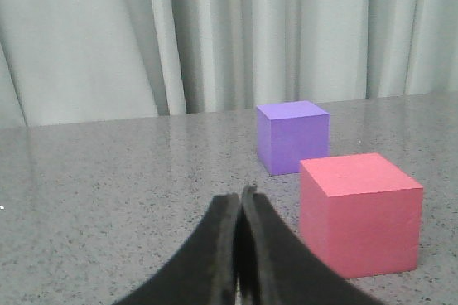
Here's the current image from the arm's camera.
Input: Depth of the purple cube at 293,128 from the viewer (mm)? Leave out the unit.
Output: 397
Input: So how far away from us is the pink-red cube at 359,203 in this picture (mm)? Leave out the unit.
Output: 242
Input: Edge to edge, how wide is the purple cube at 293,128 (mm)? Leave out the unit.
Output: 76
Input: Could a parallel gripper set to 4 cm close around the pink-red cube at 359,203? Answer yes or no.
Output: No.
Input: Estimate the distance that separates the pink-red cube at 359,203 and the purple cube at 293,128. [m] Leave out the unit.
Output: 0.163
